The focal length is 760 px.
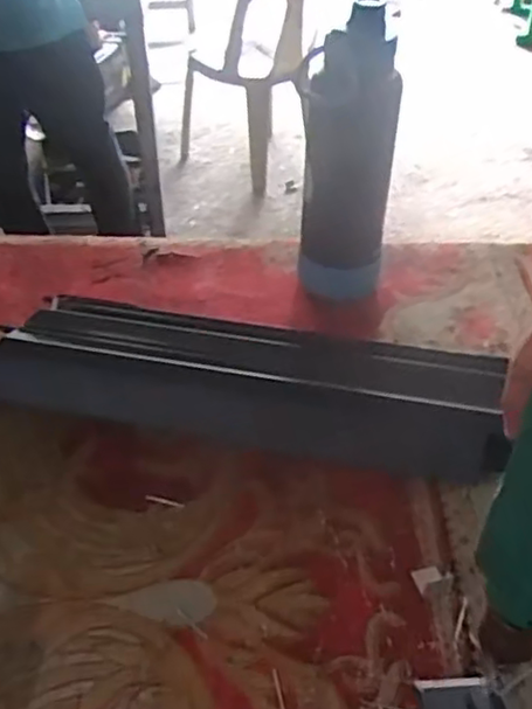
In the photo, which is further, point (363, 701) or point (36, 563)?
point (36, 563)

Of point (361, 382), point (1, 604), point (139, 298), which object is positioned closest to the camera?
point (1, 604)

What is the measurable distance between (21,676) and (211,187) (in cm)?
249.5

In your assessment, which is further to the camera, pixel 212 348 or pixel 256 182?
pixel 256 182

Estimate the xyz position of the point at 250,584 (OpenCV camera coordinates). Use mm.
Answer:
(-12, 176, 571)

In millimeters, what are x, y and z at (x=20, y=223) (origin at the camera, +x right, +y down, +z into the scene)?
(-709, -377, 2178)

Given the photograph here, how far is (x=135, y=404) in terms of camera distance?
0.676 m

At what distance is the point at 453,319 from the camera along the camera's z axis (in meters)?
0.834

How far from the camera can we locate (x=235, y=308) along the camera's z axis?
84.5 cm

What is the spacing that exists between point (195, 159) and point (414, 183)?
815mm

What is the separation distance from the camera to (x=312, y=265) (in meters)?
0.853

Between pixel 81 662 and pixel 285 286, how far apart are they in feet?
1.606

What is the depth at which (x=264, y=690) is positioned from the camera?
19.81 inches

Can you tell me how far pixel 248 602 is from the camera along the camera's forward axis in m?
0.558

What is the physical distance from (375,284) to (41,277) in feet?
1.268

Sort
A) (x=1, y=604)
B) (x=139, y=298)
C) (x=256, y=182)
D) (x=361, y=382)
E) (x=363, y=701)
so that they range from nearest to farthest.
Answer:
(x=363, y=701), (x=1, y=604), (x=361, y=382), (x=139, y=298), (x=256, y=182)

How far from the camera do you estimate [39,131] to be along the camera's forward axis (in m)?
2.588

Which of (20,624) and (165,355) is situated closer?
(20,624)

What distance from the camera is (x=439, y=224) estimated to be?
8.506 feet

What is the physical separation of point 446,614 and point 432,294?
41.6 cm

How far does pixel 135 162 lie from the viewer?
2.644m

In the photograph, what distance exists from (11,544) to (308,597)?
0.239 m

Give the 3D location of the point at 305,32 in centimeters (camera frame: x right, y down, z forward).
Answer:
(13.4, -109.7, 262.7)
